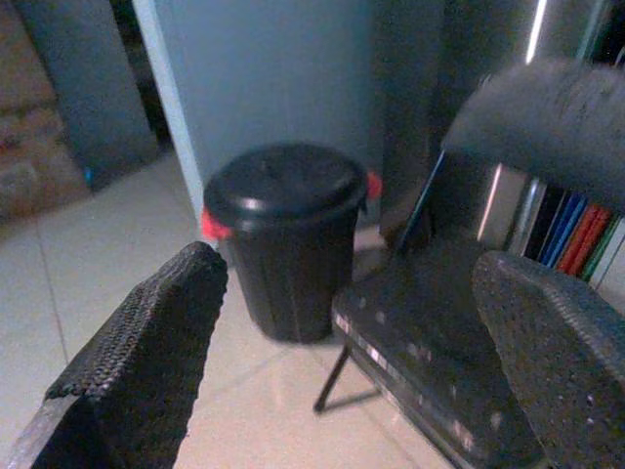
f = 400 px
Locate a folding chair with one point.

(439, 342)

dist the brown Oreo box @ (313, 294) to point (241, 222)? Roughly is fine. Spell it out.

No brown Oreo box visible.

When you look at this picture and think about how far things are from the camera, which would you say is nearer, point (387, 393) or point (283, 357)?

Point (387, 393).

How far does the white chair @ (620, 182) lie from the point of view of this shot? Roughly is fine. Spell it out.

No white chair visible.

